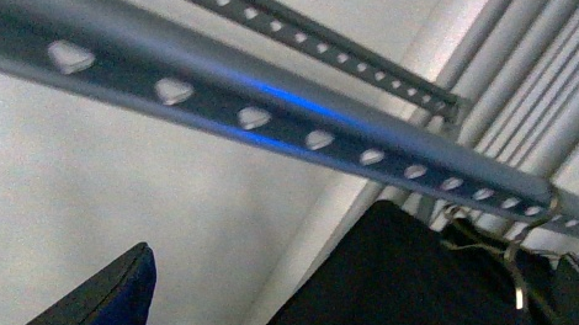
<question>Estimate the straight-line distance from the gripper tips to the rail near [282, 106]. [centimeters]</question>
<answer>18.8 cm</answer>
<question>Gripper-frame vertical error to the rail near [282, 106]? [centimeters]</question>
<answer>down 3.7 cm</answer>
